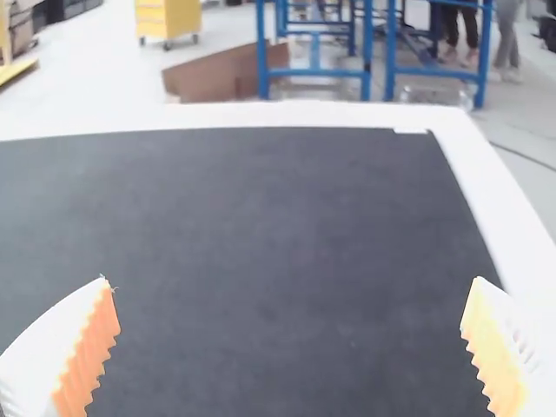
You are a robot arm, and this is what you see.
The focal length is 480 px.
extra camera distance pixel (138, 63) compared to pixel (366, 372) (m) ... 3.95
distance camera to pixel (538, 142) (m) ... 2.96
depth separation pixel (366, 274) to pixel (160, 87) (m) ... 3.16
farther one between pixel (261, 76) and pixel (98, 119) ... pixel (261, 76)
